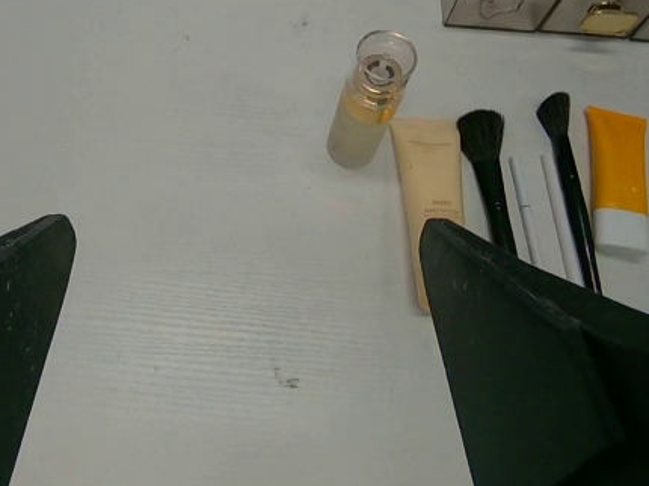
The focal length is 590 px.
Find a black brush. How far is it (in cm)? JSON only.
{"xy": [554, 109], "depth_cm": 43.7}
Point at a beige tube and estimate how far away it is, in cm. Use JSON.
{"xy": [427, 142], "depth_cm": 42.4}
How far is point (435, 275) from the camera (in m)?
0.137
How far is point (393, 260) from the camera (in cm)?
39.9
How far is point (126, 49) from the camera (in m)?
0.462
